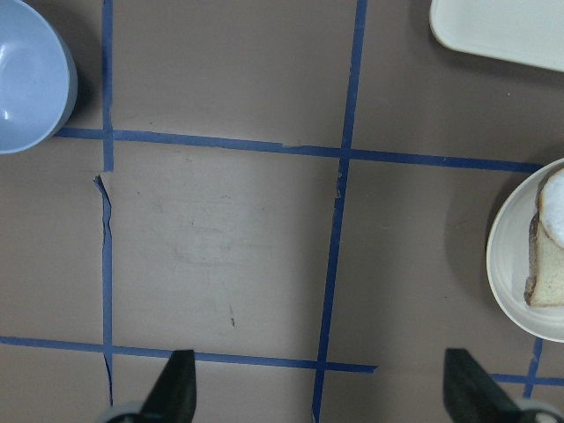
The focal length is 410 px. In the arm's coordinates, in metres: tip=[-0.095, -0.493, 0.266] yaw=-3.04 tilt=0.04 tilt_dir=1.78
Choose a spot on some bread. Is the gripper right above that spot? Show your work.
Bread: pixel (545, 282)
Where the gripper would land: (296, 228)
Gap right in the picture: about 0.255 m
Gap up in the picture: about -0.058 m
Picture right, in the arm's axes = (cos(yaw), sin(yaw)) = (cos(-3.04), sin(-3.04)) = (-0.995, -0.101)
Picture up, in the arm's axes = (-sin(yaw), cos(yaw)) = (0.101, -0.995)
Move = gap right * picture right + gap up * picture up = 0.255 * (-0.995, -0.101) + (-0.058) * (0.101, -0.995) = (-0.260, 0.032) m
Goal = tip + move = (-0.095, -0.493) + (-0.260, 0.032) = (-0.355, -0.461) m
Length of the move = sqrt((-0.260)^2 + 0.032^2) = 0.262 m
Lined up (within 0.02 m)? 0.262 >= 0.02, so no
